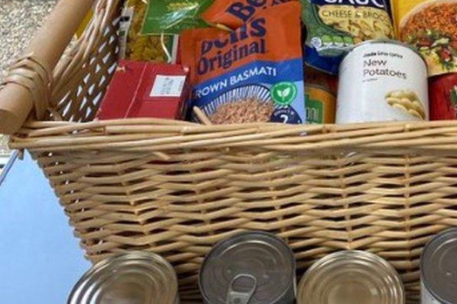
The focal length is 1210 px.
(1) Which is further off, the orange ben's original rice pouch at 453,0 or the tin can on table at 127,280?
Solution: orange ben's original rice pouch
